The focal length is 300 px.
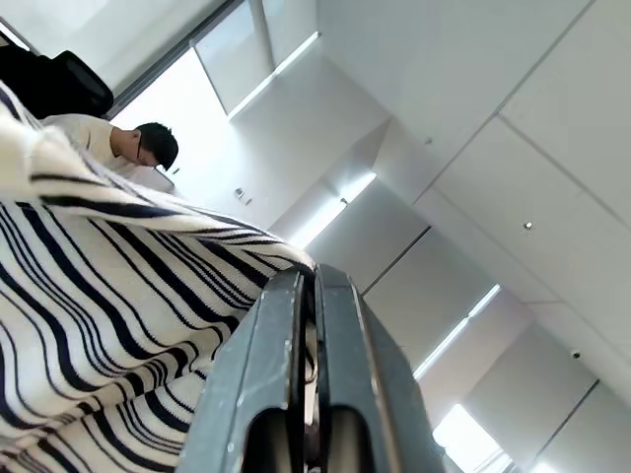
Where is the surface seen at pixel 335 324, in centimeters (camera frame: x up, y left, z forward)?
(-1.6, -0.5, 6.5)

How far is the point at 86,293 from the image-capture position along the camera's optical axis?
11.0 centimetres

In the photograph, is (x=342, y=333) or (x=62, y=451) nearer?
(x=342, y=333)

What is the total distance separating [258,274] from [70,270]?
0.069 m

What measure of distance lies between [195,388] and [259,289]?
0.166ft

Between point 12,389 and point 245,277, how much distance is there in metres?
0.105

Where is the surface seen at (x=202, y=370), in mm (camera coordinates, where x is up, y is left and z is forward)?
(-46, 44, 118)

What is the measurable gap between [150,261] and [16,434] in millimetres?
97

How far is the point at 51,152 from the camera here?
0.086m

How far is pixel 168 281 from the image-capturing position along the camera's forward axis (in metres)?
0.106

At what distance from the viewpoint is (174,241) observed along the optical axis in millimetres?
101

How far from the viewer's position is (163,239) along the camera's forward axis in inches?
4.00

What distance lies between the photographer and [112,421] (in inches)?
4.80

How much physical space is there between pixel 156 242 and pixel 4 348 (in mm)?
80

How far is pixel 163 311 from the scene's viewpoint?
4.30 inches

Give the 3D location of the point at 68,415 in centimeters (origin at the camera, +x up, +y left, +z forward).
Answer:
(-6.6, 10.0, 12.0)

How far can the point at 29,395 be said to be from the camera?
0.114 metres

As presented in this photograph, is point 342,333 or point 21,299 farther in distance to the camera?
point 21,299

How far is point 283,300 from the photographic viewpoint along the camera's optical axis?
7.4 centimetres
